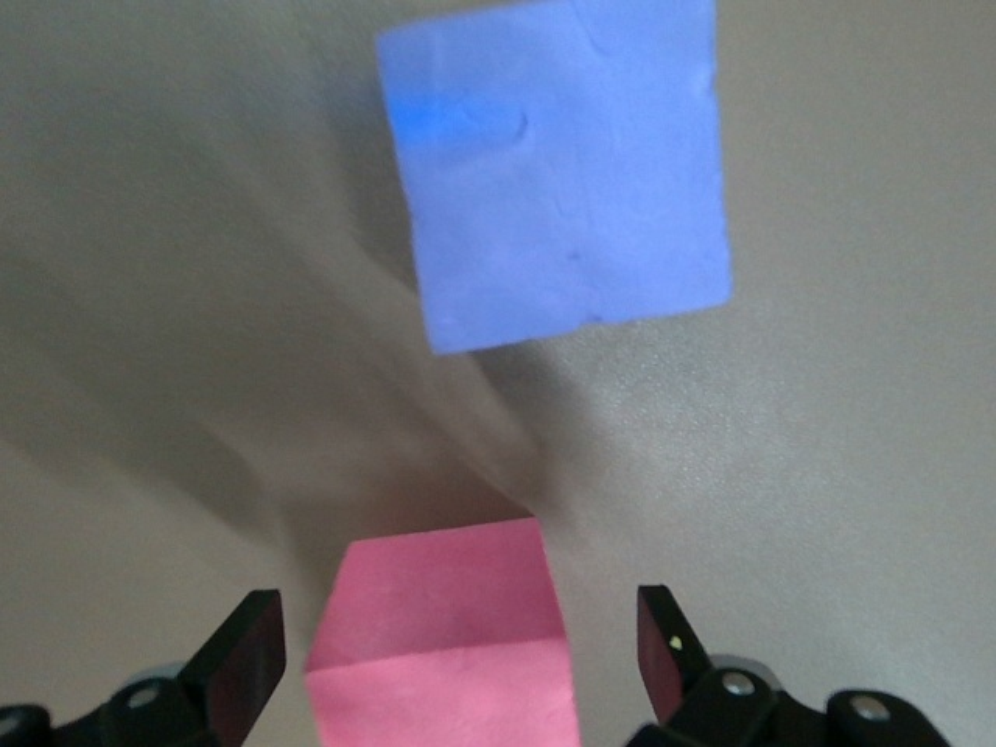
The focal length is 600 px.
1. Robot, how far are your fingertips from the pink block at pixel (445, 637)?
0.027 metres
